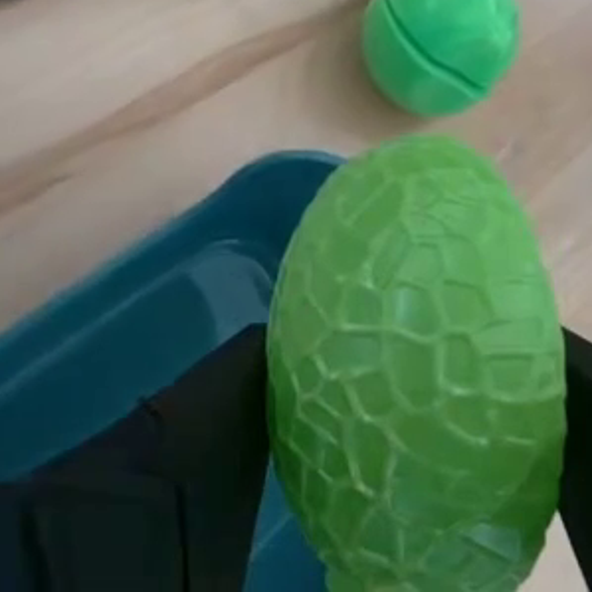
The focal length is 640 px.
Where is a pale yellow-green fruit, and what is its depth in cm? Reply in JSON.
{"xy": [416, 365], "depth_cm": 7.2}
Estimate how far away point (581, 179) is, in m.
0.26
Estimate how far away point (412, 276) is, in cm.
7.4
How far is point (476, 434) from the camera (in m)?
0.07
